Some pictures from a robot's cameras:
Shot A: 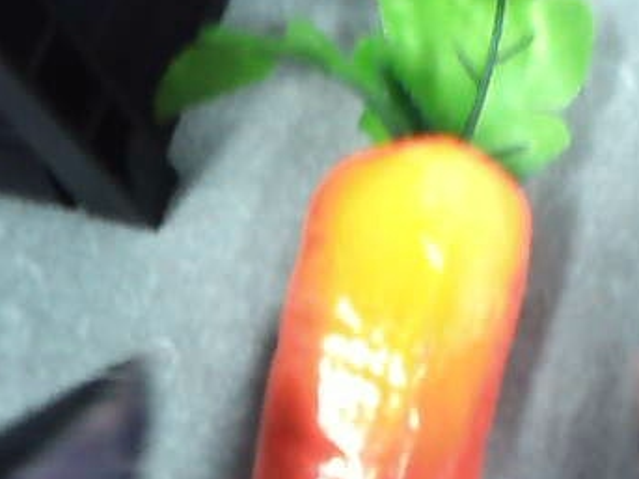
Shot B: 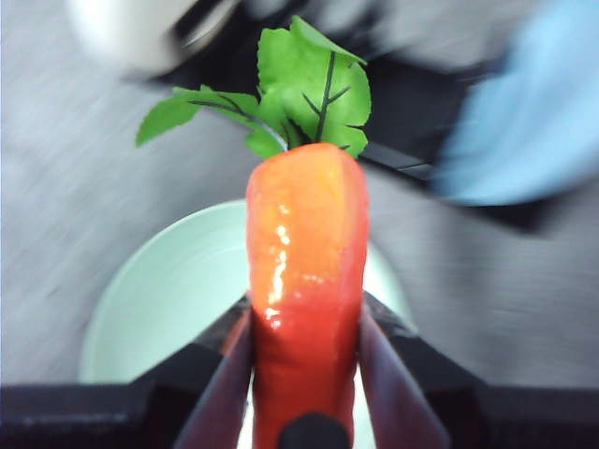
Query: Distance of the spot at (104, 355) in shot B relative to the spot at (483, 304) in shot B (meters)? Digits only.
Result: 0.255
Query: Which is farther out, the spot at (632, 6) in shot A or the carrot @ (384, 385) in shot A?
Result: spot at (632, 6) in shot A
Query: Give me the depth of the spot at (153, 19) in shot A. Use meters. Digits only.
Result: 0.166
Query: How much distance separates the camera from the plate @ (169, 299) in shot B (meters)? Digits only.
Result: 0.306
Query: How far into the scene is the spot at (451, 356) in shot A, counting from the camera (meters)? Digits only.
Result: 0.124
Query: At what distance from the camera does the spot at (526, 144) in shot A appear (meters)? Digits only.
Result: 0.147
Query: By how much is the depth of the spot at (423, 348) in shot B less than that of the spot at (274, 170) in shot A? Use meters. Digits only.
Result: 0.082
